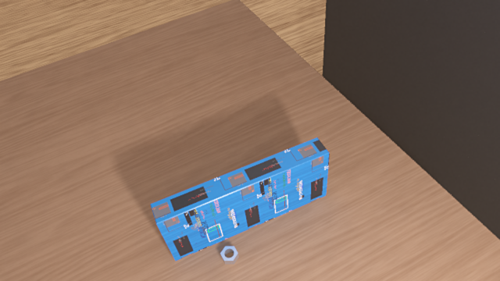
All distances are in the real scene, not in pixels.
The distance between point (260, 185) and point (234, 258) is 10 cm.
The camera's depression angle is 48°.
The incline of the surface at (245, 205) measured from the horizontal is 90°.
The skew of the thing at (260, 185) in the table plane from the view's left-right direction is 24°.
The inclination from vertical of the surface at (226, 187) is 90°.
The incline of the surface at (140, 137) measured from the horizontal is 0°.
